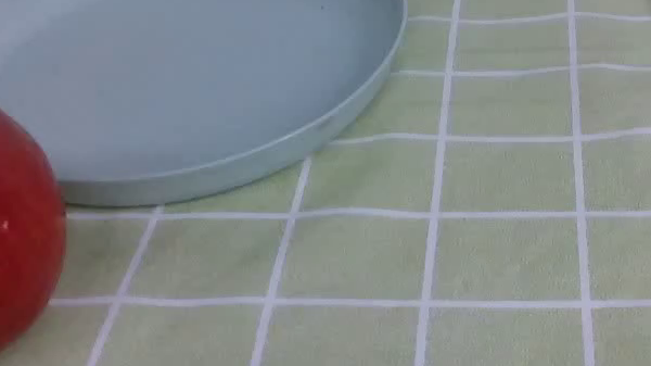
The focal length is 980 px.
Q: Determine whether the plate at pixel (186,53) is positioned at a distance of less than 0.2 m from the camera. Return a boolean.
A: False
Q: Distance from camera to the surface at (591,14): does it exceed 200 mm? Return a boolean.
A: True
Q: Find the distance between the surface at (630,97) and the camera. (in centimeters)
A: 35.3
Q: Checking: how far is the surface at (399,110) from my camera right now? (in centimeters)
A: 36.8
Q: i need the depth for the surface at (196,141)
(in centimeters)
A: 37.0
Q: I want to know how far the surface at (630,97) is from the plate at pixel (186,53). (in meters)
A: 0.181
